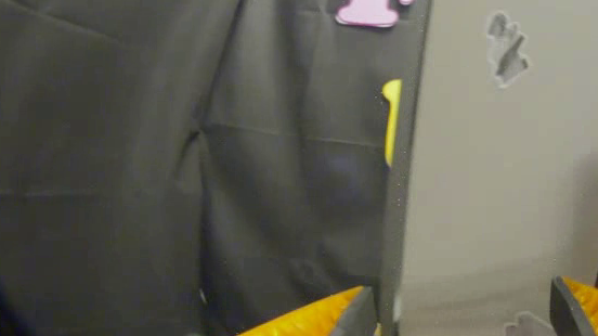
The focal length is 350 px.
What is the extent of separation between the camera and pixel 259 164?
103.9 centimetres

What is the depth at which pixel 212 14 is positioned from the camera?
3.333ft

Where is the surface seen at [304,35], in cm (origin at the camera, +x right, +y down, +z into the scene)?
(-0.5, -46.1, 102.6)

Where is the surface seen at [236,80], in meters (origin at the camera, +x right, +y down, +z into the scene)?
(-0.211, -0.292, 1.062)

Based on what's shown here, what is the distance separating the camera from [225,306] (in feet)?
3.43

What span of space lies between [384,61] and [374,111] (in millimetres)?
176

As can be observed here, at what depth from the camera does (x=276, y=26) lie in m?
1.05

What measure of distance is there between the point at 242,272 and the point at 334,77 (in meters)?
0.73

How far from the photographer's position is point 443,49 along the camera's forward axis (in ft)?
0.91

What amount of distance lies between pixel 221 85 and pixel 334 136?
0.41 meters

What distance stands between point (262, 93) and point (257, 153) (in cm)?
20.1

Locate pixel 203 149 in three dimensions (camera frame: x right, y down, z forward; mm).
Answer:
(-307, -54, 1066)

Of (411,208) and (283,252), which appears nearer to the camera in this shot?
(411,208)

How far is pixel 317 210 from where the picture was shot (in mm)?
1003

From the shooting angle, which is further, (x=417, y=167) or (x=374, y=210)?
(x=374, y=210)

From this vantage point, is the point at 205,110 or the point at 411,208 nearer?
the point at 411,208

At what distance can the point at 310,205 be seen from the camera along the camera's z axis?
1.01m

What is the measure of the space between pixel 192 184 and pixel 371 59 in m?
0.69

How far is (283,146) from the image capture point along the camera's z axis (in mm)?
1029

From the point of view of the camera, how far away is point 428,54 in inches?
11.74

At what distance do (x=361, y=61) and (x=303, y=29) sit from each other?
0.23 metres
